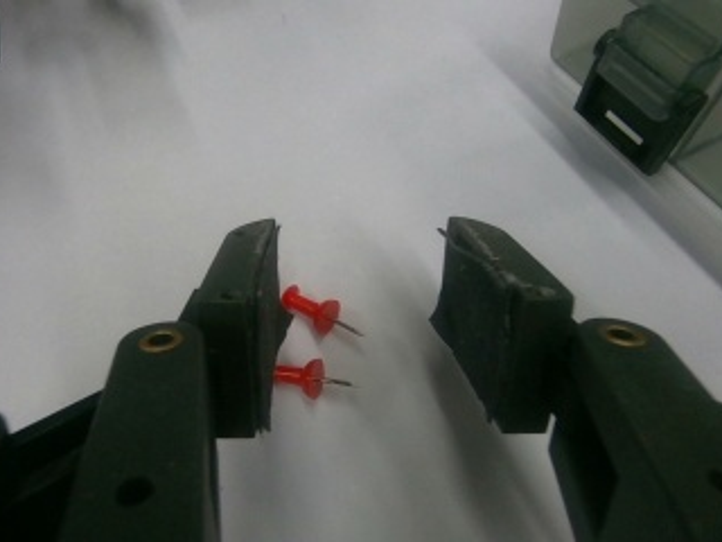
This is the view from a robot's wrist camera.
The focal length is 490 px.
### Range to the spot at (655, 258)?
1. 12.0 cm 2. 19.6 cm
1

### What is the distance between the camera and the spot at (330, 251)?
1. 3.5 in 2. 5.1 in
2

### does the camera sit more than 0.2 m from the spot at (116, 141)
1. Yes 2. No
2

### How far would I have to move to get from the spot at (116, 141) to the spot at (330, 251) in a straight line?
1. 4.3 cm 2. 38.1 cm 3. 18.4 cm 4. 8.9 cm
4

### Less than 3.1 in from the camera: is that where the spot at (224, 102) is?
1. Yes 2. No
2

